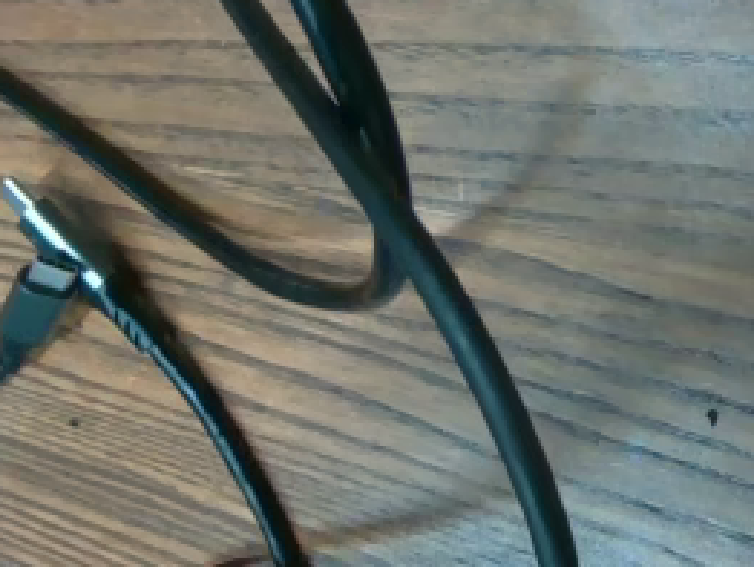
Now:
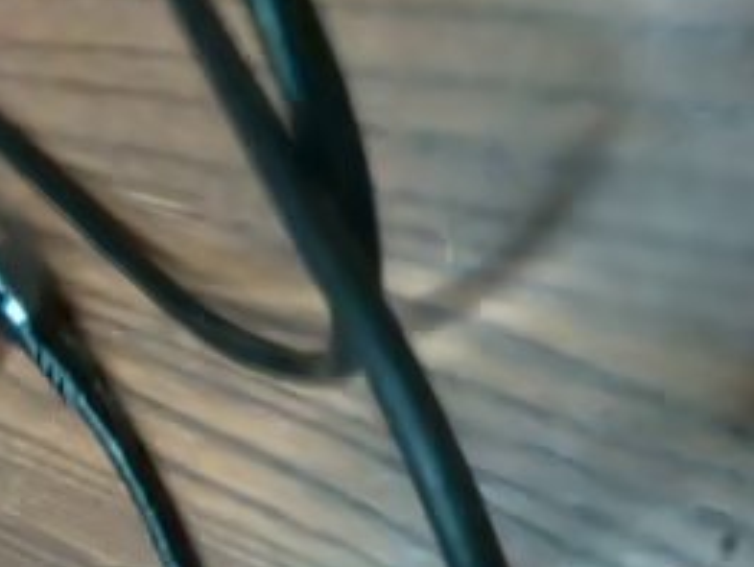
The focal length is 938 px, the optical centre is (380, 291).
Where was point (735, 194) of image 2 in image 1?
[695, 123]
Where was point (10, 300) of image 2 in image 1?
[88, 269]
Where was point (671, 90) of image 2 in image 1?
[636, 41]
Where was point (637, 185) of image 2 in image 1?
[614, 122]
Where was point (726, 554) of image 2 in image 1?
[711, 423]
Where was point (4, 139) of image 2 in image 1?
[68, 131]
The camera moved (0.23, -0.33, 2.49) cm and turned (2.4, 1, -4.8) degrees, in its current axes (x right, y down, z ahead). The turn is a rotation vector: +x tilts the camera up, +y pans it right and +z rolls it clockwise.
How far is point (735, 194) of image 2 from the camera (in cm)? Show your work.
In image 1: (695, 123)
Lens distortion: small
Without the rotation = (695, 123) rotated by (-2.4, -1, 4.8) degrees = (686, 190)
Parallax in x = 686 - 735 = -49 px
Pixels from centre = 686 - 380 = 306 px
Depth = (focal length * move right - pixels from centre * move ahead) / parallax = (938 * 0.23 - 306 * 2.49) / (-49) = (215.74 - 761.94) / (-49) = -546.2 / (-49) = 11.1 cm
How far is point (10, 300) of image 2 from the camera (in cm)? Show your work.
In image 1: (88, 269)
Lens distortion: small
Without the rotation = (88, 269) rotated by (-2.4, -1, 4.8) degrees = (71, 283)
Parallax in x = 71 - 10 = 61 px
Pixels from centre = 71 - 380 = -309 px
Depth = (focal length * move right - pixels from centre * move ahead) / parallax = (938 * 0.23 - (-309) * 2.49) / 61 = (215.74 - (-769.41)) / 61 = 985.15 / 61 = 16.1 cm
